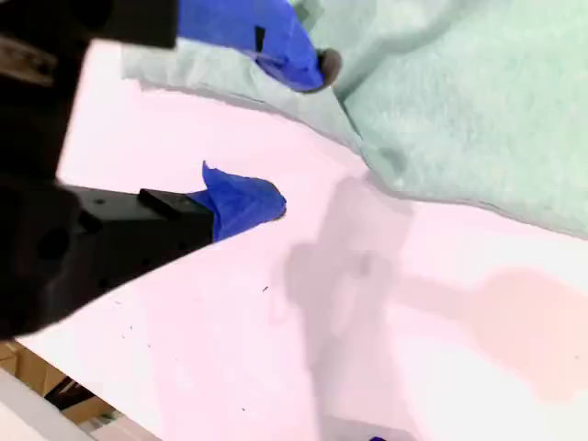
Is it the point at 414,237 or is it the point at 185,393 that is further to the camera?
the point at 185,393

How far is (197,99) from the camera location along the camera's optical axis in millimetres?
203

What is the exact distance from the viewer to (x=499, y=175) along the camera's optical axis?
0.128m

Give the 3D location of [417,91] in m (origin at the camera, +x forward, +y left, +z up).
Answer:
(0.135, -0.045, 0.050)

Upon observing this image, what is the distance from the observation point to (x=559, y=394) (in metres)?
0.133

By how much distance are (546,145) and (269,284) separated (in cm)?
13.8

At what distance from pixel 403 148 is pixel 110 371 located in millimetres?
300

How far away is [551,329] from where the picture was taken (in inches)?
5.17

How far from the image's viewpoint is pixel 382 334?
168 millimetres

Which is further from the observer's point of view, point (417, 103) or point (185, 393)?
point (185, 393)

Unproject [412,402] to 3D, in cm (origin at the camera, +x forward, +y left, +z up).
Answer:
(16.5, -5.3, -8.1)

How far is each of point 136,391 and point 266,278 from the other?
17.6cm

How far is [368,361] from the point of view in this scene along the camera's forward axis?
174 mm

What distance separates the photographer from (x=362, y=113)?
0.148 meters

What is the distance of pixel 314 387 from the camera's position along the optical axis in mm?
192

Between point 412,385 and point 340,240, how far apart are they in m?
0.074

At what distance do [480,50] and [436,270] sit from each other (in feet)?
0.276

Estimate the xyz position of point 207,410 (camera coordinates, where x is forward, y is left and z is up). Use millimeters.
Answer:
(240, 60, -123)

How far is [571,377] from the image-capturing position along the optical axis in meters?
0.130

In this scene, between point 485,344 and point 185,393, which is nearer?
point 485,344
